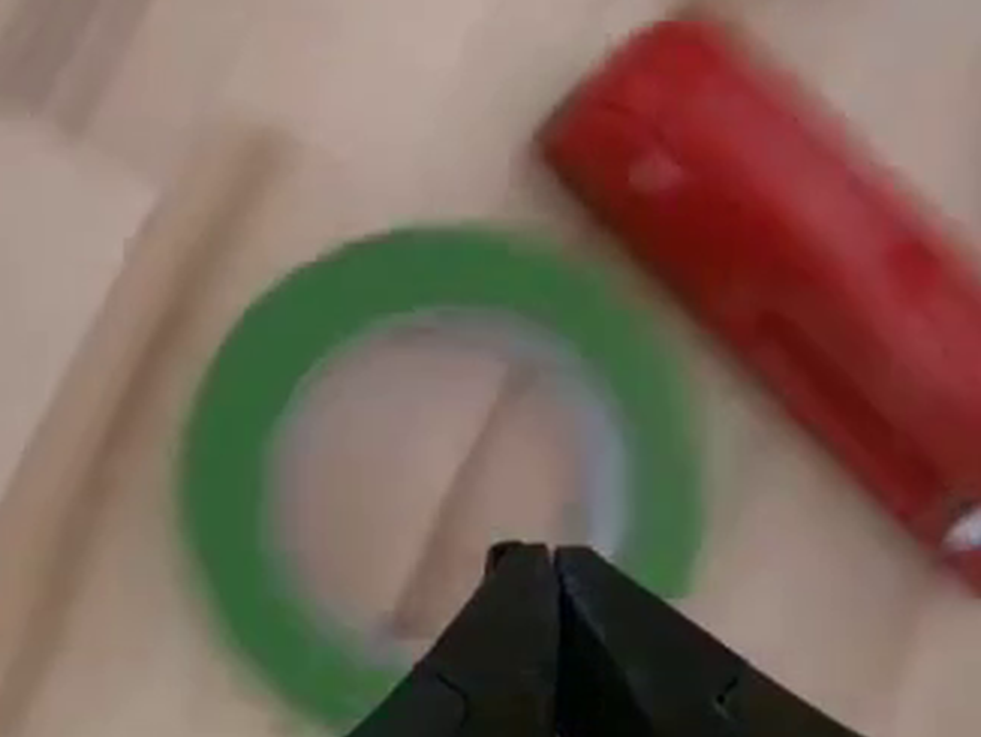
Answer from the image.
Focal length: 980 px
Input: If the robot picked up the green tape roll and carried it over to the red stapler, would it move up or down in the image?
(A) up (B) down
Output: A
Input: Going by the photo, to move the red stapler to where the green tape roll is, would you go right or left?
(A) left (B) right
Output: A
